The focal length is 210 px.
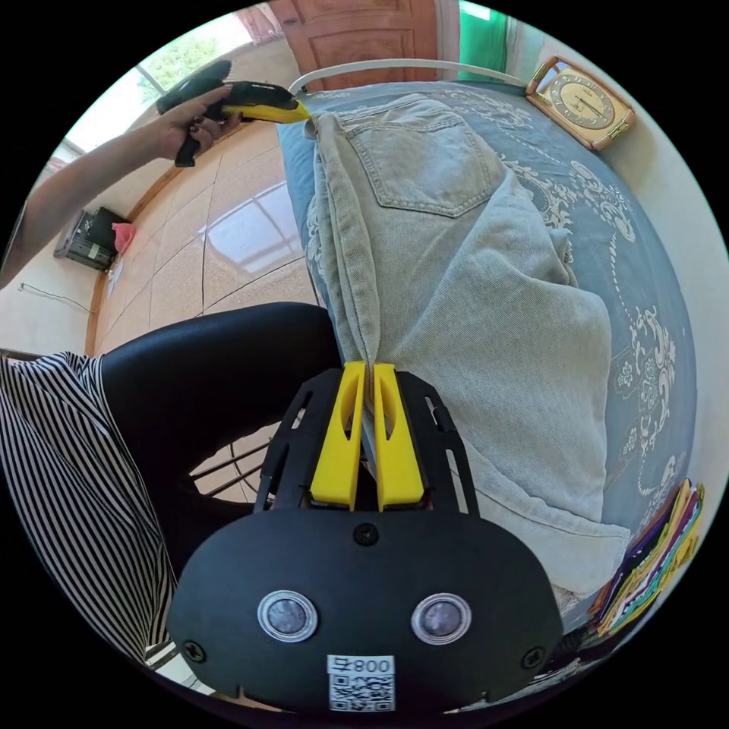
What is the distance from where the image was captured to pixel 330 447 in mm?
73

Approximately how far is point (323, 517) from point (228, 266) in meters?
1.166

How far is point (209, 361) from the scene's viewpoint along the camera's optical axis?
18.2cm

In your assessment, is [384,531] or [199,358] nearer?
[384,531]

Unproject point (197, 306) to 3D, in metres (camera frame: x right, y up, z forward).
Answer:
(-0.867, 0.334, 0.858)

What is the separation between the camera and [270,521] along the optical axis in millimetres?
45

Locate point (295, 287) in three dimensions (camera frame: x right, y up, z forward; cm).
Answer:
(-28.1, 33.4, 77.8)

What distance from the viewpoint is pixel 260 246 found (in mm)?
815

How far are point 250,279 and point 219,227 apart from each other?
52.6cm

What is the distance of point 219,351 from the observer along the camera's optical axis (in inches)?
7.34

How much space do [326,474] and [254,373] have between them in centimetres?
17.4

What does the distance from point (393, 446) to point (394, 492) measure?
0.70 inches

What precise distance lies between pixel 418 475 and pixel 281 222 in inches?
44.29

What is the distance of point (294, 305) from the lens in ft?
0.755

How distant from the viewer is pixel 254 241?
2.698 ft

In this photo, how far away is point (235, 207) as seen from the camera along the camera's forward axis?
33.93 inches

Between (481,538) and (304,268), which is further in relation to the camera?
(304,268)

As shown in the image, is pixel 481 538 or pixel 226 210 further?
pixel 226 210

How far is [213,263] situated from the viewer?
85.5 centimetres

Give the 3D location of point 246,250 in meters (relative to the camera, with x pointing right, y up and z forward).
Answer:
(-0.570, 0.575, 0.825)

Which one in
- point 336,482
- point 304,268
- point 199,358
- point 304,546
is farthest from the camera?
point 304,268

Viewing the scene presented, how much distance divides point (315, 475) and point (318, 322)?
0.191m

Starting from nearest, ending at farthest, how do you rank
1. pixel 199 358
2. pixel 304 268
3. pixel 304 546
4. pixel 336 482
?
1. pixel 304 546
2. pixel 336 482
3. pixel 199 358
4. pixel 304 268
